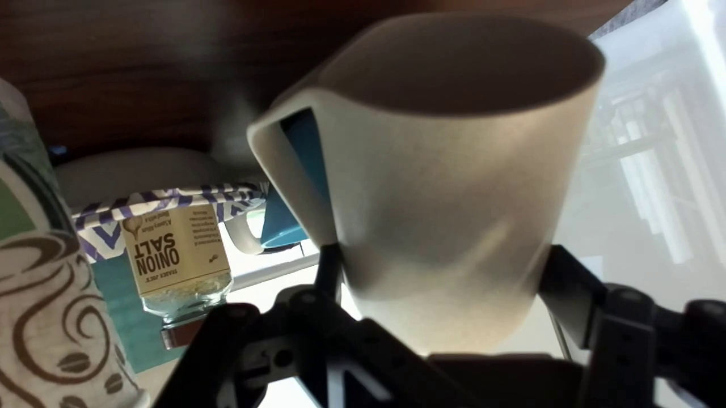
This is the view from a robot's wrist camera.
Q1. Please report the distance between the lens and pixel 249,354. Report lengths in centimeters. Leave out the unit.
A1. 10.5

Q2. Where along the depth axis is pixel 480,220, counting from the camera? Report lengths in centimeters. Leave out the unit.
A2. 11.0

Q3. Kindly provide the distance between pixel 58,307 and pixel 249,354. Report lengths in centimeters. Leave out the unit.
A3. 6.0

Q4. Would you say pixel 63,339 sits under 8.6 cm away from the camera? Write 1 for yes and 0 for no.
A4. 0

